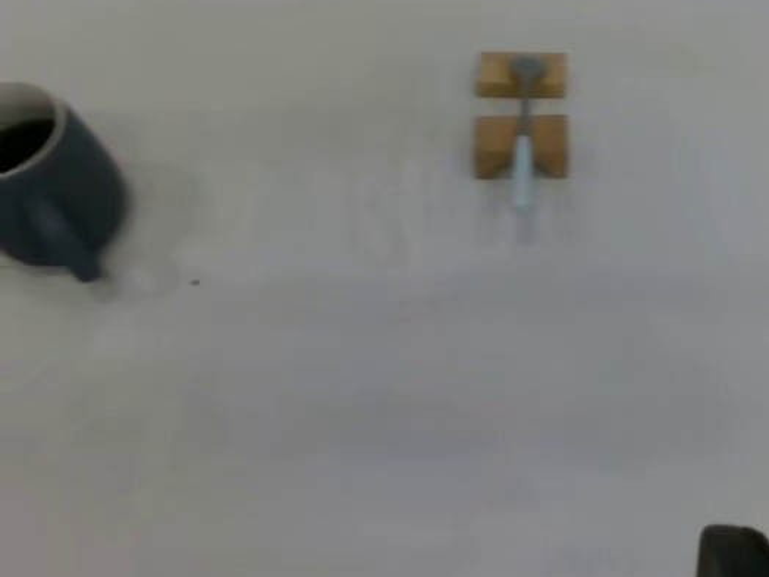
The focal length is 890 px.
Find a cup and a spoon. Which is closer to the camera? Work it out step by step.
Cup: pixel (52, 188), depth ≈ 50.0 cm
Spoon: pixel (520, 150), depth ≈ 56.2 cm
Depths: 50.0 < 56.2
Closer to the camera: cup
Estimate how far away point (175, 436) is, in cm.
51.1
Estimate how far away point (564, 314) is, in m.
0.535
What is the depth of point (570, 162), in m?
0.591
